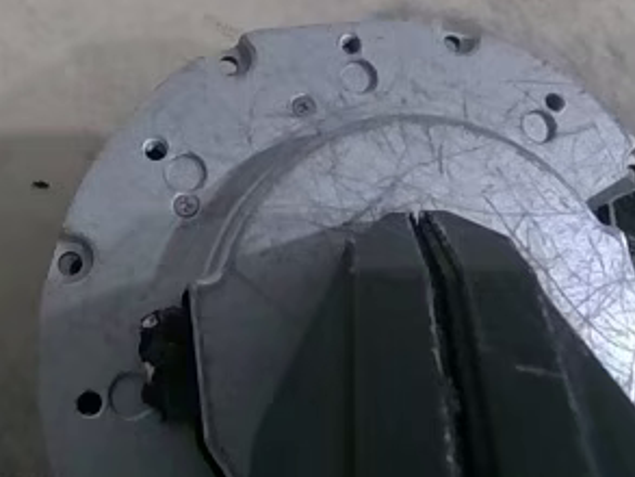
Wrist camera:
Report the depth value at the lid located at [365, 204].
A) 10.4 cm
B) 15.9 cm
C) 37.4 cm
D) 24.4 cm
A
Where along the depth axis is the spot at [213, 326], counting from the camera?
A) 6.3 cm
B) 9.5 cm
B
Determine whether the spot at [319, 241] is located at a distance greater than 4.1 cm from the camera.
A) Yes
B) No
A
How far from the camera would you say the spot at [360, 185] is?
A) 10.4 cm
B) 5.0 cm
A
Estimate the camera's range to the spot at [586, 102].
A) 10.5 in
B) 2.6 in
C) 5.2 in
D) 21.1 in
C
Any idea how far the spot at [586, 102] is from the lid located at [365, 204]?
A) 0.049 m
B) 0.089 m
A
